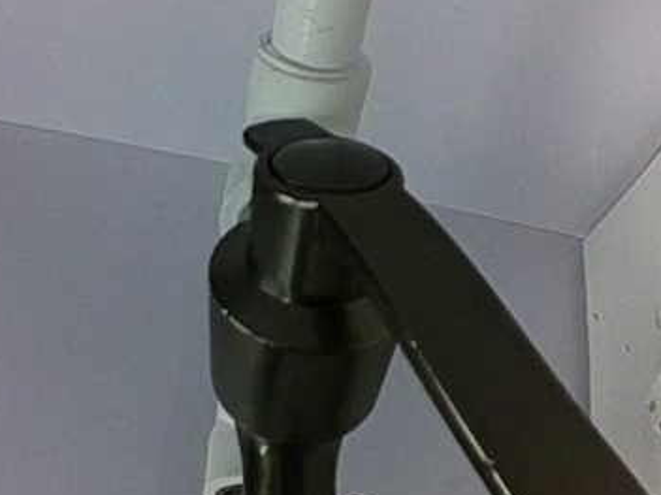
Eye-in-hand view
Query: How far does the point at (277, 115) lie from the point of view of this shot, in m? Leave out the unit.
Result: 0.167
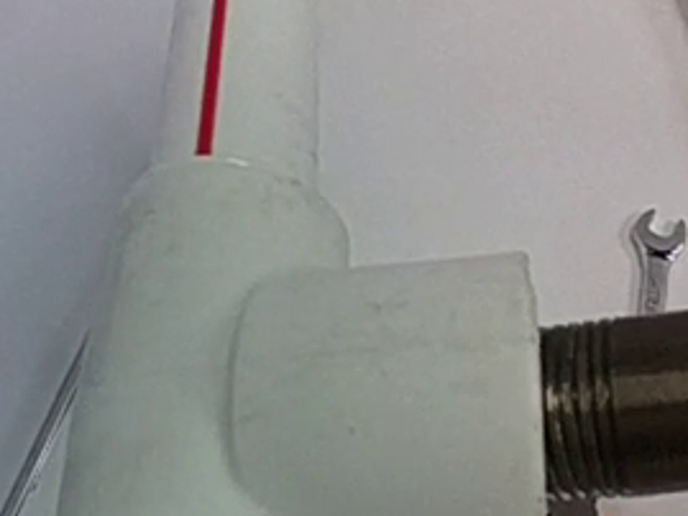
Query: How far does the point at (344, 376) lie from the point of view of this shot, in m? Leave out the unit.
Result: 0.087
